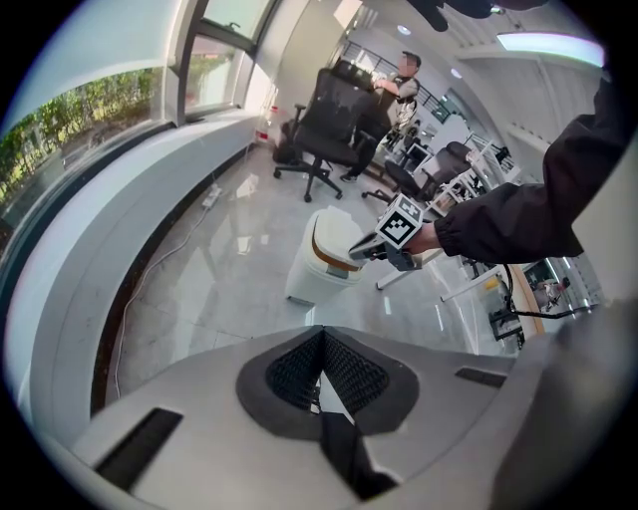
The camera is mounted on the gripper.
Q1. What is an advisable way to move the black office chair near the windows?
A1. Roll it gently on its casters.

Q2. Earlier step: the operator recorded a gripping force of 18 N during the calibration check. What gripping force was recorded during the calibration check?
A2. The recorded gripping force was 18 N.

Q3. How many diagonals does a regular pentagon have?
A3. Five diagonals.

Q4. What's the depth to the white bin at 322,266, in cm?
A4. The white bin at 322,266 appears at a camera distance of 41 centimetres.

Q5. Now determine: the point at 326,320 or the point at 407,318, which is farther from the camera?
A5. Between the point at 326,320 and the point at 407,318, the greater distance from the camera belongs to the point at 407,318.

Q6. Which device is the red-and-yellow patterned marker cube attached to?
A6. The cube is black and white; it is on a hand-held gripper.

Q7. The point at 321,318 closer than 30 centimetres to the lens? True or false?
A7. false

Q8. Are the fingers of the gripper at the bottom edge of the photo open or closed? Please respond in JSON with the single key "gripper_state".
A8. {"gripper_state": "closed"}

